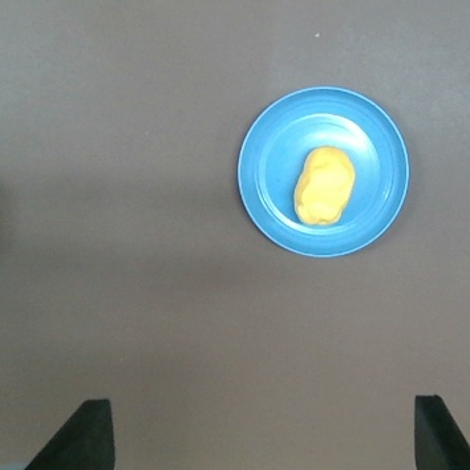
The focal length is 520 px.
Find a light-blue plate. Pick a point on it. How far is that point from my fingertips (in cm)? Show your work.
Where the fingertips would meet: pixel (264, 405), depth ≈ 16.4 cm
Light-blue plate: pixel (311, 117), depth ≈ 60.8 cm
Ahead = object depth − fingertip depth = 60.8 − 16.4 = 44.4 cm
Right of the fingertips ≈ 2.6 cm
Down from the fingertips ≈ -17.9 cm
Distance = √(ahead² + right² + down²) = √(44.4² + 2.6² + (-17.9)²) = 47.9 cm
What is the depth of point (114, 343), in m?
0.667
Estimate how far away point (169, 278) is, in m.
0.650
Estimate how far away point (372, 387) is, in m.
0.665
